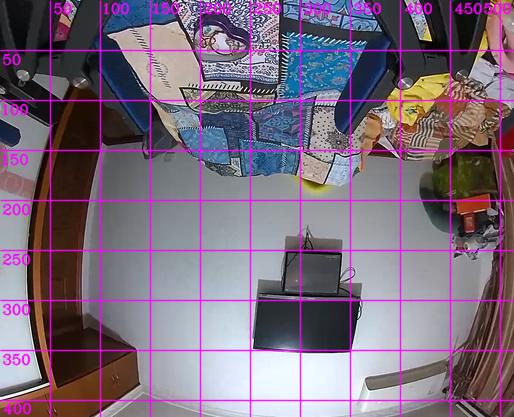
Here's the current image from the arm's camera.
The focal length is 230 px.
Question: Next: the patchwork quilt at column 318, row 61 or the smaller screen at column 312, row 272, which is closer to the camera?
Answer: The patchwork quilt

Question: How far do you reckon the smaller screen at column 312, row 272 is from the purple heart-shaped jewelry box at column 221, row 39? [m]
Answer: 1.48 m

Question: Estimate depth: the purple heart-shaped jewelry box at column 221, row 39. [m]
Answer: 0.31 m

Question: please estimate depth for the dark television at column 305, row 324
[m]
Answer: 1.47 m

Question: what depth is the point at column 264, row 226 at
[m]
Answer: 1.70 m

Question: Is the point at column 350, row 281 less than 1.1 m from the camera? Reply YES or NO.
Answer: NO

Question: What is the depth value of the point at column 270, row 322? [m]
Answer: 1.51 m

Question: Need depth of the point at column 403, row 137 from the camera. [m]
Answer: 0.93 m

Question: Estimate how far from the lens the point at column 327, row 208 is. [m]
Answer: 1.66 m

